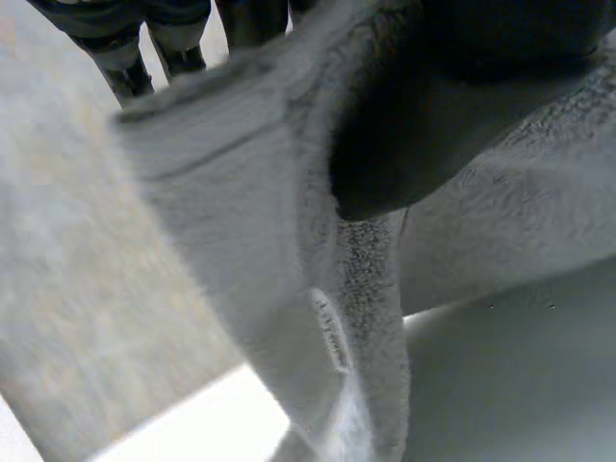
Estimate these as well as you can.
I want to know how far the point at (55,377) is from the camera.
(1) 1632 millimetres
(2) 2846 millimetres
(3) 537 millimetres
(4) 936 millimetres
(3) 537 millimetres
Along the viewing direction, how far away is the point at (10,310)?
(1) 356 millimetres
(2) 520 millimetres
(2) 520 millimetres
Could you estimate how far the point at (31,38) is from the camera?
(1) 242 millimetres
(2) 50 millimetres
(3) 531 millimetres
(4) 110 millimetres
(3) 531 millimetres
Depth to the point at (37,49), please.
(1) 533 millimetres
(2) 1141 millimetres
(1) 533 millimetres
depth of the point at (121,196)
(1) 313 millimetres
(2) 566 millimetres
(2) 566 millimetres
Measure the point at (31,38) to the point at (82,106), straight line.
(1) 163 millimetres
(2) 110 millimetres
(2) 110 millimetres
